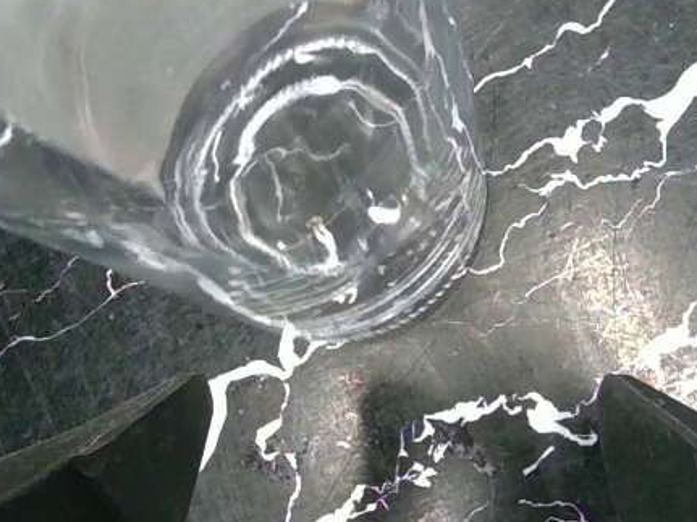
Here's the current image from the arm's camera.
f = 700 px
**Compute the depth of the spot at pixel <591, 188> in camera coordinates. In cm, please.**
Maybe 20.2 cm.

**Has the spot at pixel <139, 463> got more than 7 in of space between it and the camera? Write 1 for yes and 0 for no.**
0

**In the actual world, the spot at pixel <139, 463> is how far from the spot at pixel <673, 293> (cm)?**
roughly 14.8 cm

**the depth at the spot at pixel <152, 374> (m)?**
About 0.233 m from the camera.

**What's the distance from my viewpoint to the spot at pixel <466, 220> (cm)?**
Close to 19.7 cm.

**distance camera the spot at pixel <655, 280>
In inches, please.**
It's roughly 7.5 in from the lens.

